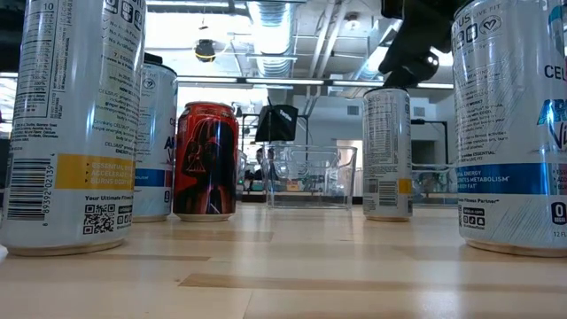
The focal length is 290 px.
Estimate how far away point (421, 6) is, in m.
0.299
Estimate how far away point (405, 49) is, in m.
0.321
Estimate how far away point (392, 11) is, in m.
0.394
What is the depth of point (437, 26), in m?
0.303
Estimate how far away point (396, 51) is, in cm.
32.6
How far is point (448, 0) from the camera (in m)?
0.277
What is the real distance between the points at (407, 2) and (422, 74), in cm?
12.5
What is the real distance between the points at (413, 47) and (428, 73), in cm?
10.6
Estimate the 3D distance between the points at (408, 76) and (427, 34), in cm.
10.4
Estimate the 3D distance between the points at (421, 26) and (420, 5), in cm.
2.5
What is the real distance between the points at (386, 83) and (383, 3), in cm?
10.6
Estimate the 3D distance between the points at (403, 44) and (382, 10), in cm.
11.2
